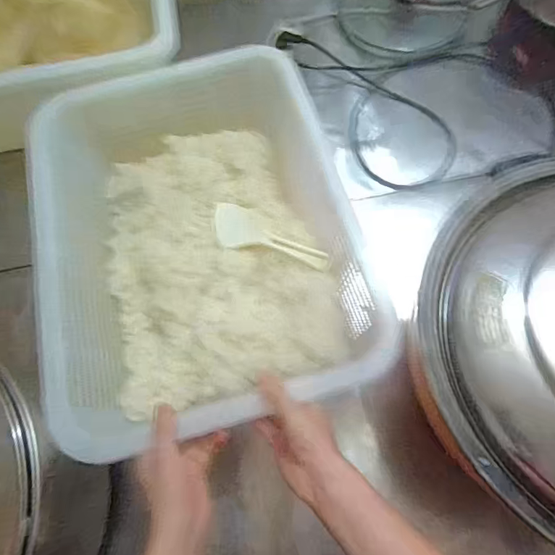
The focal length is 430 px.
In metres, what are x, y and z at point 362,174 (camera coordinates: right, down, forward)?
(0.158, -0.191, 0.785)

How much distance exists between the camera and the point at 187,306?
0.621 m

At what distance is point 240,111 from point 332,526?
24.72 inches

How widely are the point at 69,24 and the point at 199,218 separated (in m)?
0.507

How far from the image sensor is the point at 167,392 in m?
0.580

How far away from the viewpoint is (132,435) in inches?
22.16

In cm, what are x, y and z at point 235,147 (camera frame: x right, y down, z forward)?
(-7.5, -23.1, 74.7)

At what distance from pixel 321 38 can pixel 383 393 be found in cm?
74.5

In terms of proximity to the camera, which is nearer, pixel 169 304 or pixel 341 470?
pixel 341 470

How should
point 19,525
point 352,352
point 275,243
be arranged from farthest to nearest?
point 275,243, point 352,352, point 19,525

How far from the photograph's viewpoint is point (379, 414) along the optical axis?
2.225 ft

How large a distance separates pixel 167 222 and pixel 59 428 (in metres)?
0.340

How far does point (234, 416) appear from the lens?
0.511 m

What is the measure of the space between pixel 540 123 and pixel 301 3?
1.853 ft

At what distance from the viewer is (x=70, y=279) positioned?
0.588m

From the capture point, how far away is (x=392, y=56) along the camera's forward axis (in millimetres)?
881

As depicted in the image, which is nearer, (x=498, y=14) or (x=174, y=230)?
(x=174, y=230)

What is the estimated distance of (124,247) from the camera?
27.03 inches

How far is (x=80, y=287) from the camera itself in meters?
0.601

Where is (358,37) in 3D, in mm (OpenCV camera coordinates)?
(174, -520, 898)

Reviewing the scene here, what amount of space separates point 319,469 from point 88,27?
90.7cm

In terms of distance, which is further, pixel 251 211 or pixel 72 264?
pixel 251 211

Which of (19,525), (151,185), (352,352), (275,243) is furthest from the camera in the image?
(151,185)
